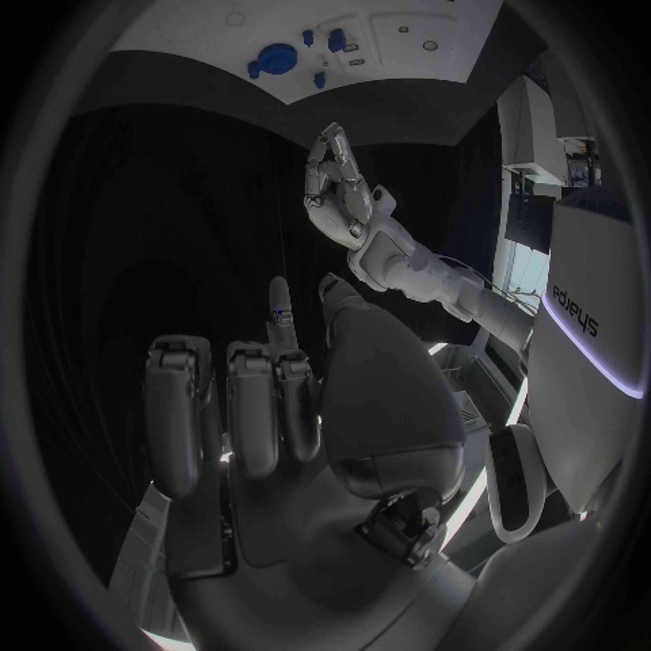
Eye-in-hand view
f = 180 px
Does the surface at (x=471, y=436) or the surface at (x=393, y=137) sit farther from the camera? The surface at (x=471, y=436) sits farther back.
Not the pixel distance, the real one: how far is the surface at (x=303, y=128) from the surface at (x=358, y=134)? Just about 21.6 cm.
Checking: how far is the surface at (x=403, y=129) from the surface at (x=393, y=137)? About 8.7 cm, straight-line.
Where along the depth axis is the surface at (x=303, y=128), counting from the camera? Looks like 44.0 cm.
Between the surface at (x=313, y=122) and the surface at (x=358, y=134), which is further from where the shot was taken? The surface at (x=358, y=134) is deeper.
How far from the camera would you say the surface at (x=403, y=129) is? 43.3 cm, roughly.
What distance separates the surface at (x=300, y=134) from the camera? It's 48.8 cm away.
